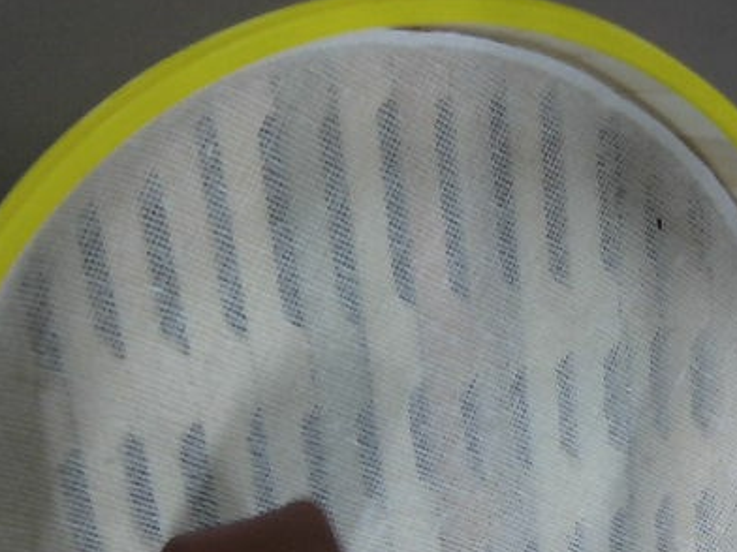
(1) What depth would a depth sensor at the camera report for the surface at (531, 162), in cm?
Solution: 23.1
(2) Depth reading at the surface at (57, 57), in cm?
Solution: 27.2
(3) How far away from the viewer does the surface at (392, 368) sit, in cm?
Solution: 24.3
